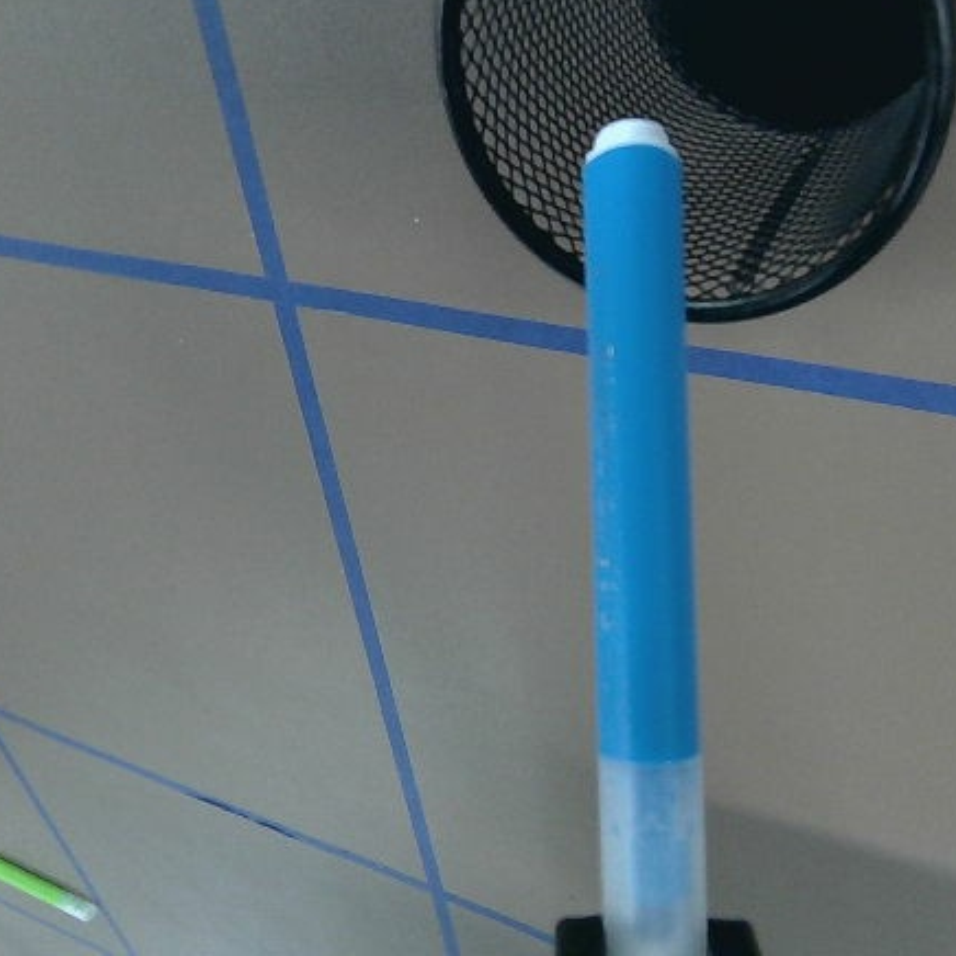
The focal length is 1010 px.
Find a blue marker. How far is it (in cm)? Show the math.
Location: (645, 628)
Edge pixels: (595, 540), (689, 537)
Apparent span = sqrt((689 - 595)^2 + (540 - 537)^2) = 94 px
Physical span ≈ 1.3 cm
Distance from the camera = focal length * physical span / apparent span = 1010 * 1.3 / 94 = 14.0 cm
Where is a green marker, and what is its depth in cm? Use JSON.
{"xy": [18, 878], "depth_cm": 94.4}
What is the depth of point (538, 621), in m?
0.426
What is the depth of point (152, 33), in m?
0.335
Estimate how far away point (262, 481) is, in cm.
45.0
